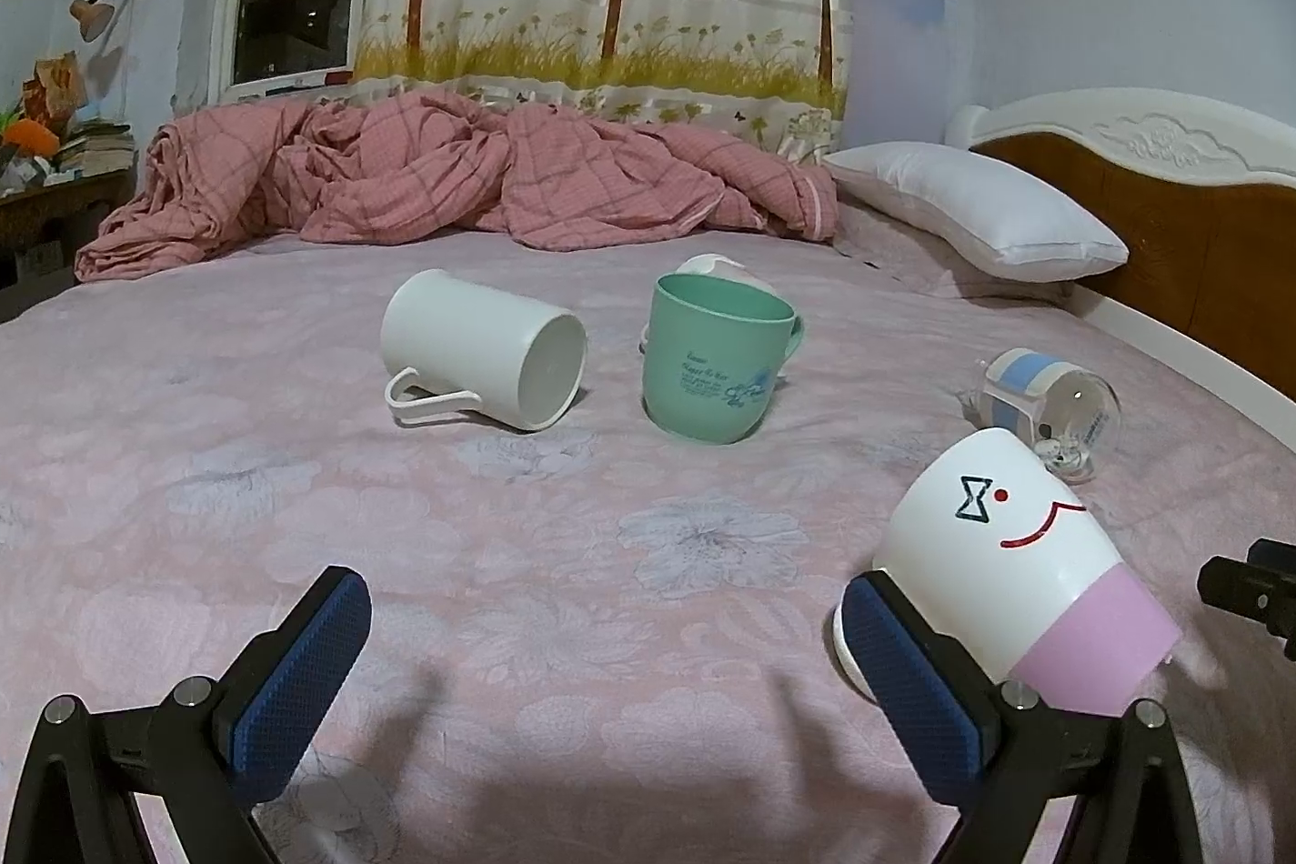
Is it the green mug at (723, 338) or the white pillow at (1011, 223) that's closer to the camera? The green mug, by the look of it.
the plain white mug at (501, 355), width
Answer in cm. That'd be about 7.5cm.
What's the spatial distance between the white pillow at (1011, 223) and the pink blanket at (400, 169)? Answer in cm. It's about 104.1cm.
